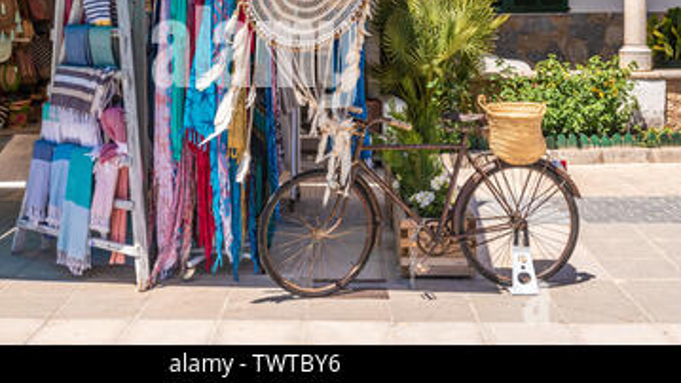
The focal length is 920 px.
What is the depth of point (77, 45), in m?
6.18
